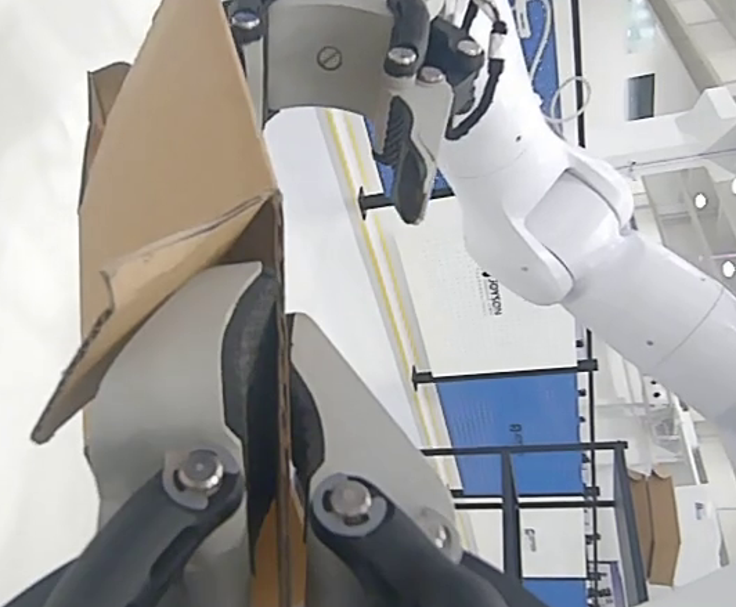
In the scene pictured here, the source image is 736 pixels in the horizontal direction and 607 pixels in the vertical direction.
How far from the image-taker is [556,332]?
392.8cm

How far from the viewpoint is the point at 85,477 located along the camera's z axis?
1.342ft

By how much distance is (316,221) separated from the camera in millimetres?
2859

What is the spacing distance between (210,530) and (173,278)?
1.83 inches

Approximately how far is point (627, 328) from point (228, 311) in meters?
0.477

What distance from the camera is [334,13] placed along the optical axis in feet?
0.705

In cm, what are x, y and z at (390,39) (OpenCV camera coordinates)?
(0.7, -8.3, 21.2)

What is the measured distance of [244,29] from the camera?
20.8 cm

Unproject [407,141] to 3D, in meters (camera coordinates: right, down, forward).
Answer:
(0.013, -0.054, 0.227)

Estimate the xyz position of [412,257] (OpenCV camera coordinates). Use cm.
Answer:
(24.9, -25.7, 384.8)

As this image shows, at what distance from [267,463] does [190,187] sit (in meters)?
0.052

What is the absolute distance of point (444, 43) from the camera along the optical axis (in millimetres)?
215

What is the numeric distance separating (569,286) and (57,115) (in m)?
0.379

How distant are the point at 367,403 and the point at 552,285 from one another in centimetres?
42.2

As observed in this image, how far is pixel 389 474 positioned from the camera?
0.304 ft

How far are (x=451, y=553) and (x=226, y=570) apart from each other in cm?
2.9

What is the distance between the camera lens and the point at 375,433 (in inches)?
3.93

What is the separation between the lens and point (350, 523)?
0.275 feet
